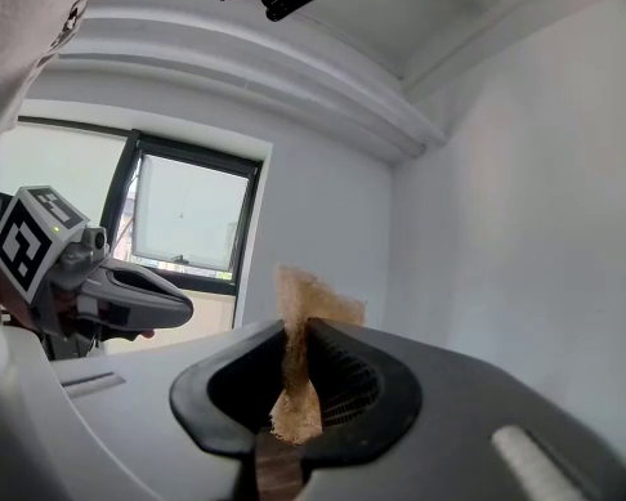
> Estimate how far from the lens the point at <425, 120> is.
926 mm
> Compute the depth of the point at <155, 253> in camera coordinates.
1181 mm
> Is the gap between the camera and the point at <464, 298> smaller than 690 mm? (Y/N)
N
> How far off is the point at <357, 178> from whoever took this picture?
1343 mm
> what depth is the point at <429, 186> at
1194 mm
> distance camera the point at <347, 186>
1303 mm
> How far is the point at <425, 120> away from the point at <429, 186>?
440 mm
